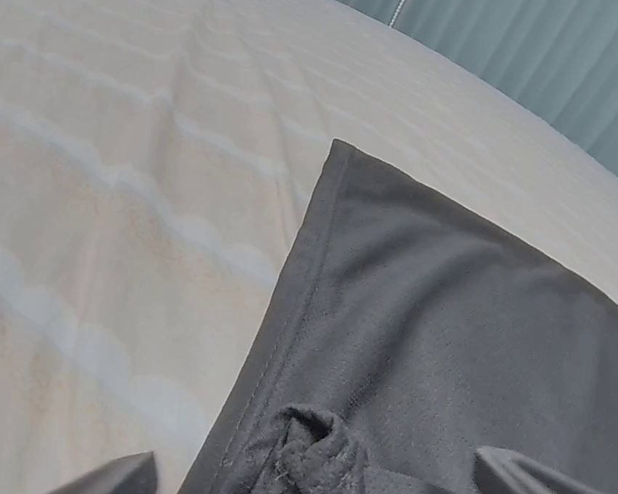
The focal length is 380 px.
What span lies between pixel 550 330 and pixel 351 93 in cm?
31.3

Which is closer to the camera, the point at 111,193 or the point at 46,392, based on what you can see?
the point at 46,392

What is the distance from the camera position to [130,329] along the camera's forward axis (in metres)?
0.123

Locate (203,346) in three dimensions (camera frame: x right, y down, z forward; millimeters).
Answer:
(-38, 36, 131)

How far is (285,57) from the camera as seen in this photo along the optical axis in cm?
41.2

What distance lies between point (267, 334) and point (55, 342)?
0.077m

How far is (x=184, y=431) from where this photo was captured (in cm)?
10.7

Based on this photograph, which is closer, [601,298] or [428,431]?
[428,431]

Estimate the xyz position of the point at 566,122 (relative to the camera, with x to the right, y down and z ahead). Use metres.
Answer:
(1.090, -0.549, 1.376)

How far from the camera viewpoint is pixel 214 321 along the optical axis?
140mm

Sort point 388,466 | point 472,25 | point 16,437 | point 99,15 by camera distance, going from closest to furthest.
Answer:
point 16,437, point 388,466, point 99,15, point 472,25

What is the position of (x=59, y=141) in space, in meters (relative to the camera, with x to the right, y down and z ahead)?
(-0.131, -0.057, 0.174)

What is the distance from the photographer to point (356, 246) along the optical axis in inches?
7.69

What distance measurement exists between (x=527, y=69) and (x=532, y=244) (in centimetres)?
142.0

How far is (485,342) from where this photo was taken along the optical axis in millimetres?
180

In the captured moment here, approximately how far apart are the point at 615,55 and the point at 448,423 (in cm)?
177.2

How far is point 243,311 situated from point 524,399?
0.143m

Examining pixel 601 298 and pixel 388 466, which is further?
pixel 601 298

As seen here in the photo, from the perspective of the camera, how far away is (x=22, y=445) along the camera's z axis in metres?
0.083

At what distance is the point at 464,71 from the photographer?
109.7 cm

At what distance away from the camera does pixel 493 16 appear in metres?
1.262

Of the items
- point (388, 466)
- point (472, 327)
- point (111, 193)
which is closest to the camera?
point (388, 466)

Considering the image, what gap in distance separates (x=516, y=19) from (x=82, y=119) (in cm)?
162.5
